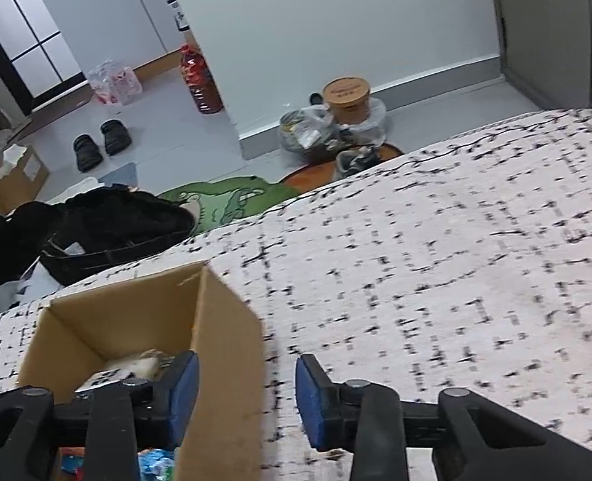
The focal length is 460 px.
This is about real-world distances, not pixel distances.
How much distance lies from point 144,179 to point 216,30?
63.4 cm

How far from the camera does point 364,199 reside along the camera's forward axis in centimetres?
43.6

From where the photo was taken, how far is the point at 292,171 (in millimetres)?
1345

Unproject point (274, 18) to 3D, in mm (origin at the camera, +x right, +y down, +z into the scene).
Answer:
(-50, -651, 1234)

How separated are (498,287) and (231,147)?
4.424 feet

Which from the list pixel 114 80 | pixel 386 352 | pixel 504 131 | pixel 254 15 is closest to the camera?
pixel 386 352

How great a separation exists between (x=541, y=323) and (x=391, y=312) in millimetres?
116

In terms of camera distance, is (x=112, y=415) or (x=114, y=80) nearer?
(x=112, y=415)

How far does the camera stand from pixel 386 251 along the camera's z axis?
390mm

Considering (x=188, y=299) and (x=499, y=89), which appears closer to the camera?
(x=188, y=299)

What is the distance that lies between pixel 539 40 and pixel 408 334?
1.21 metres

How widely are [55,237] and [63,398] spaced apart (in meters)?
0.87

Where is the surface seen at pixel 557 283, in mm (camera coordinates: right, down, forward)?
(193, 30, 297)

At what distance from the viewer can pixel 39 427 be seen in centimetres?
6.8

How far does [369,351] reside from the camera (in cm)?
32.9

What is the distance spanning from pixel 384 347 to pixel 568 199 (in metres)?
0.21

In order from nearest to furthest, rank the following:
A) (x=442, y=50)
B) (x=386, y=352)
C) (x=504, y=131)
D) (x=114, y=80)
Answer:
(x=386, y=352) < (x=504, y=131) < (x=442, y=50) < (x=114, y=80)

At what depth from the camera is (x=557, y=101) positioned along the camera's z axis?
1.15 metres

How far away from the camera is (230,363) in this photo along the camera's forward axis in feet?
0.91

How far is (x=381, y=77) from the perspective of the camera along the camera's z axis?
140.0 centimetres

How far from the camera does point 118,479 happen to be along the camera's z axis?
0.06m

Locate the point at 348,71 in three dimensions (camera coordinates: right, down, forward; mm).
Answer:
(174, -531, 1372)

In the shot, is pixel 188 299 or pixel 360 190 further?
pixel 360 190
